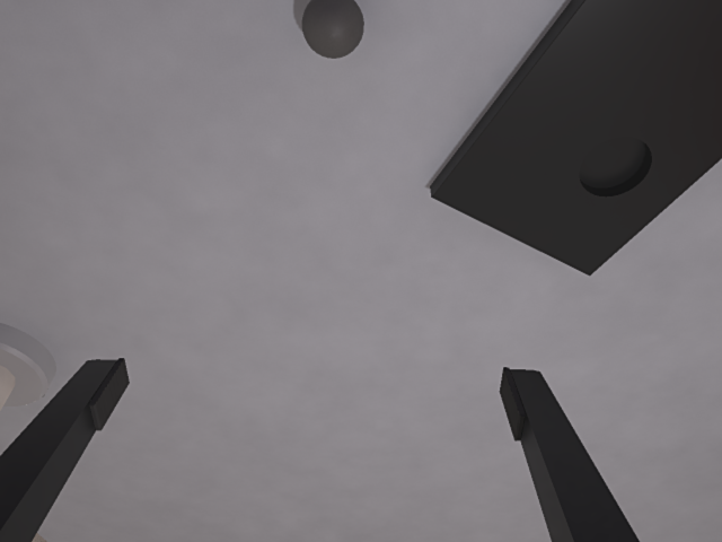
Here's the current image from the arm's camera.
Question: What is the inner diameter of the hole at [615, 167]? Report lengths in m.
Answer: ~0.040 metres

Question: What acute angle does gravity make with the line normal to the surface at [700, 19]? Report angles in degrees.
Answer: ~0 degrees

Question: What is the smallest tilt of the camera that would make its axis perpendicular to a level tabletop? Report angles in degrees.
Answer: ~42 degrees

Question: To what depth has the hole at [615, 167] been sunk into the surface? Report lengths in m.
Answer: ~0.009 metres

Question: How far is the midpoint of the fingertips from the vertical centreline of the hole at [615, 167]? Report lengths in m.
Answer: ~0.172 metres

